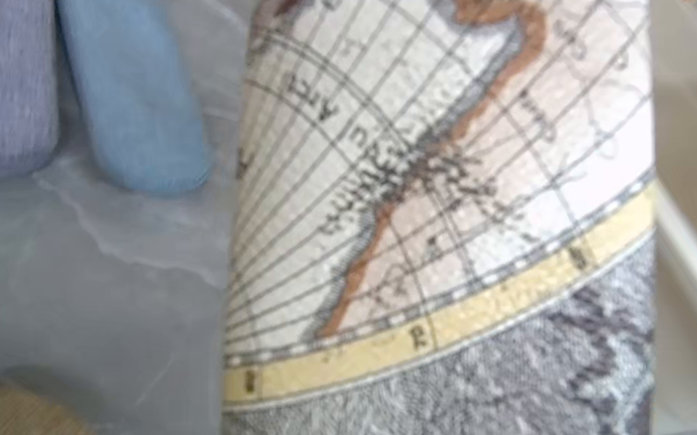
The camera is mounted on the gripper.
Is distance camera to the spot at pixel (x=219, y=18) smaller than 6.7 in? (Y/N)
N
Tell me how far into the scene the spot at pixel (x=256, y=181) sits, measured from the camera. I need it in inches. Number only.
2.9
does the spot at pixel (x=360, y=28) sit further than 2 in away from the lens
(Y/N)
Y
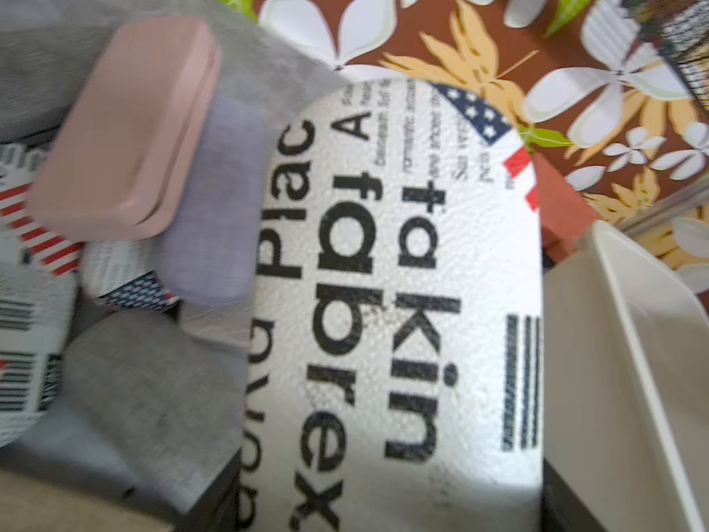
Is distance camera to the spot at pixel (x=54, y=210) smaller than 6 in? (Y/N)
N
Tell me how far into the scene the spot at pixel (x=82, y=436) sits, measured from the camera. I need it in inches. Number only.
9.1
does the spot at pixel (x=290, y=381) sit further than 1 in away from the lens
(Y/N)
Y
